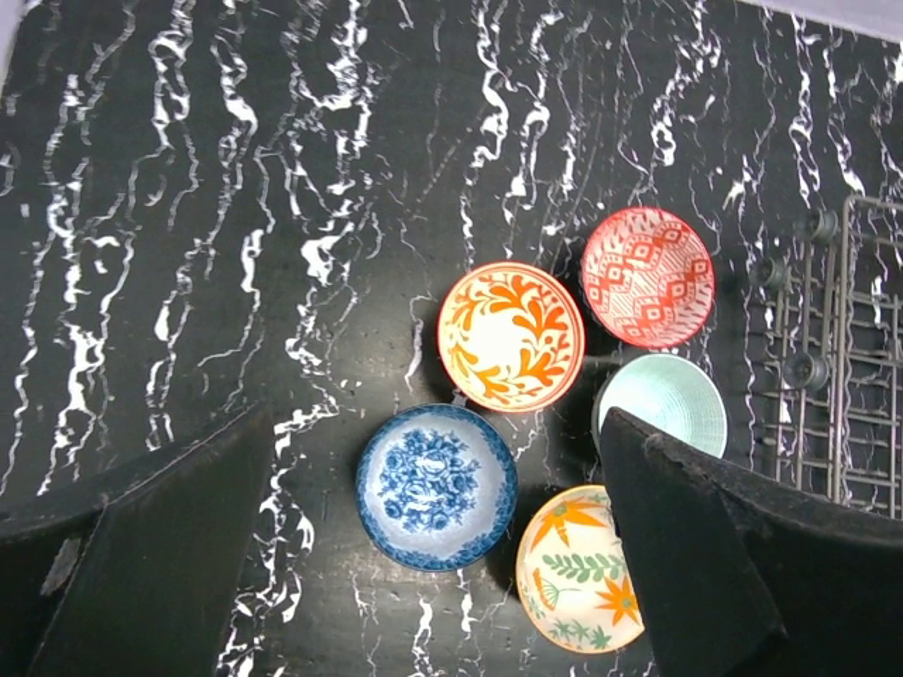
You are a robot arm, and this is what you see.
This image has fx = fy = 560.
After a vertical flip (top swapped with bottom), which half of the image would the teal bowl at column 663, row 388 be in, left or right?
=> right
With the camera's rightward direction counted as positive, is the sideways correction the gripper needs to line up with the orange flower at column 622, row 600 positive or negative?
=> positive
